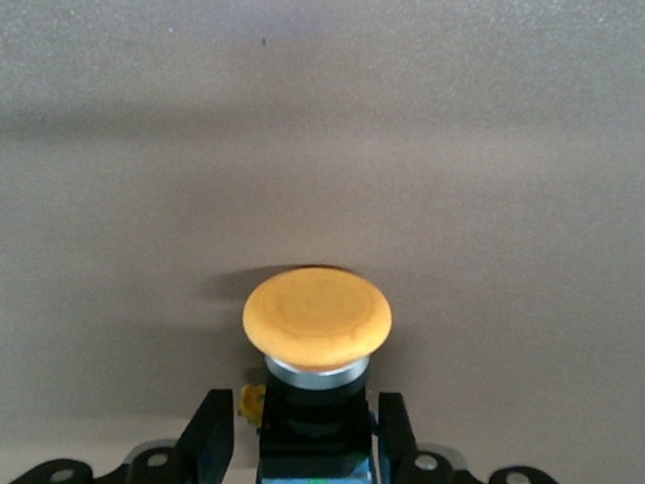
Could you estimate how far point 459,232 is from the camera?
14.2 cm

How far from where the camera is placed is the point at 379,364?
161 millimetres

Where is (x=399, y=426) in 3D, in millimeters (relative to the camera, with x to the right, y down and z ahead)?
(21, 50, 137)

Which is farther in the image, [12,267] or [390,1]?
[12,267]

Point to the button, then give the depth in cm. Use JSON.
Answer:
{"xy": [314, 320], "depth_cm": 13.0}

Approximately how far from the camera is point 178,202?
13.7 centimetres

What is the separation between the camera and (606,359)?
0.529 feet

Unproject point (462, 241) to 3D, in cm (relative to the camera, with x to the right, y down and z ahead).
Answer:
(4.0, 0.0, 14.3)

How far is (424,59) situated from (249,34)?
43 mm

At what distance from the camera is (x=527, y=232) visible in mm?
142

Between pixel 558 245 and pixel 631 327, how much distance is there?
42 mm

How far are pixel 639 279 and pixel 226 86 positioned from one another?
0.132 m

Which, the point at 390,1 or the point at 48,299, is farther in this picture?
the point at 48,299

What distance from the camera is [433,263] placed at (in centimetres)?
14.6

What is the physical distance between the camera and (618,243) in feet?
0.473

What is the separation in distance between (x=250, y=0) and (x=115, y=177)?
0.057 metres

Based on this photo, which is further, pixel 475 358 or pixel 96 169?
pixel 475 358

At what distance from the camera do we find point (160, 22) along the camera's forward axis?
0.119 meters
